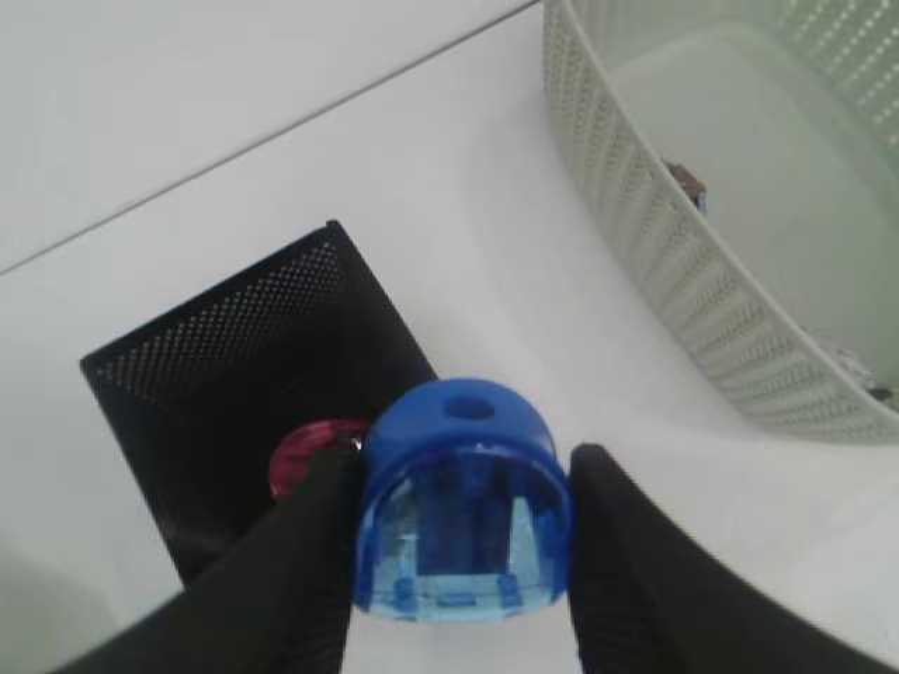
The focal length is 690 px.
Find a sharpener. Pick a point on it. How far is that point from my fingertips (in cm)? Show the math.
Where the fingertips would meet: at (463, 496), depth: about 12.0 cm
Sharpener: at (462, 507), depth: about 10.1 cm
Ahead = object depth - fingertip depth = 10.1 - 12.0 = -1.9 cm
Right of the fingertips: about 0.0 cm
Down from the fingertips: about -0.4 cm
Straight-line distance = sqrt(ahead^2 + right^2 + down^2) = sqrt((-1.9)^2 + 0.0^2 + (-0.4)^2) = 1.9 cm
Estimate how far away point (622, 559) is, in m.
0.084
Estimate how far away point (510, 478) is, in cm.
10.1
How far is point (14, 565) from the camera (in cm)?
24.6
